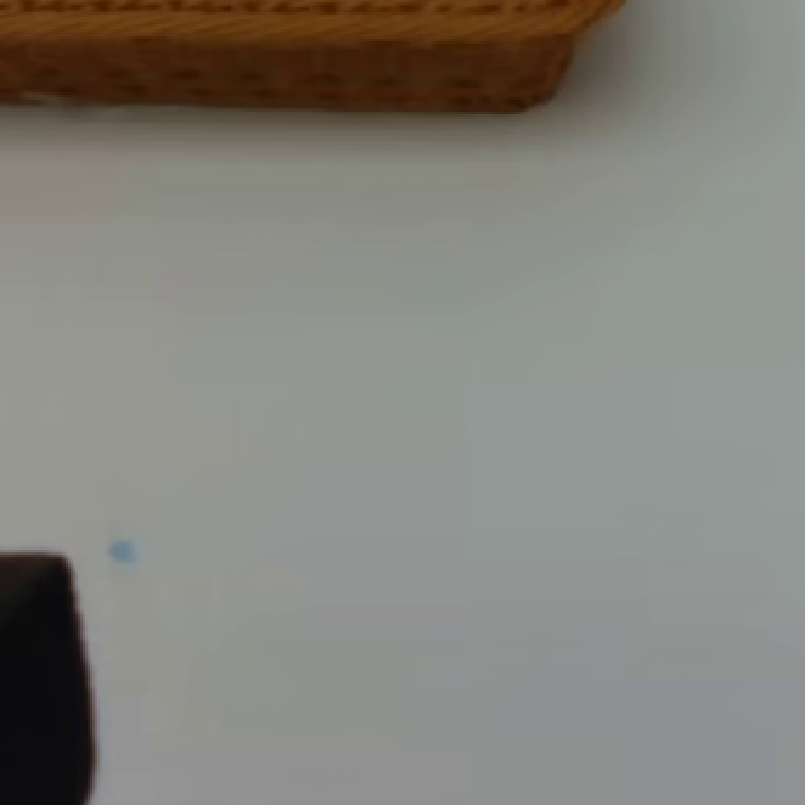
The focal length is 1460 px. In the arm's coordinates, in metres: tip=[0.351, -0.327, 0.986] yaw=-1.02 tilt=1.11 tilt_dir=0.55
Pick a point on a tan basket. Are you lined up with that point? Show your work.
Tan basket: at (234, 47)
Where the gripper would land if it went straight down: below the image
Error right in the image ≈ -0.129 m
Error up in the image ≈ 0.314 m
Image right, in the arm's axes = (cos(yaw), sin(yaw)) = (cos(-1.02), sin(-1.02)) = (0.523, -0.852)
Image up, in the arm's axes = (-sin(yaw), cos(yaw)) = (0.852, 0.523)
Move = error right · image right + error up · image up = -0.129 · (0.523, -0.852) + 0.314 · (0.852, 0.523) = (0.200, 0.274) m
New position = tip + move = (0.351, -0.327) + (0.200, 0.274) = (0.551, -0.053) m
Distance to move = √(0.200² + 0.274²) = 0.339 m
Lined up (within 0.02 m)? 0.339 ≥ 0.02, so no
